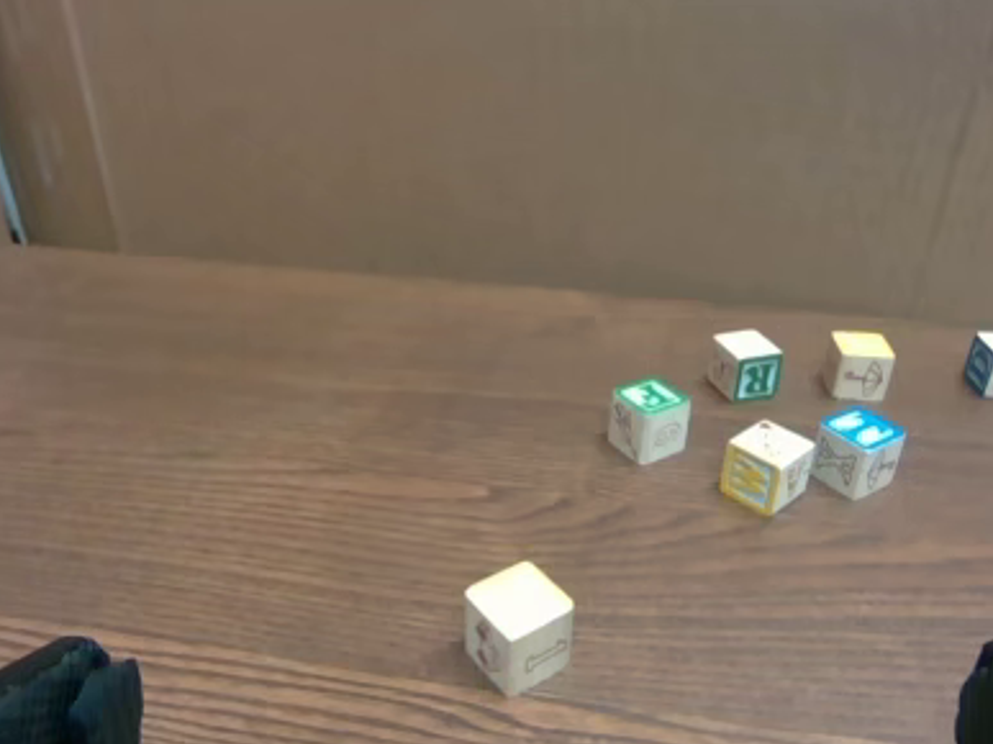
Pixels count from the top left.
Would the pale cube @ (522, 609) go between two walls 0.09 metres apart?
Yes
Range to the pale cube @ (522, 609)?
Approximately 0.296 metres.
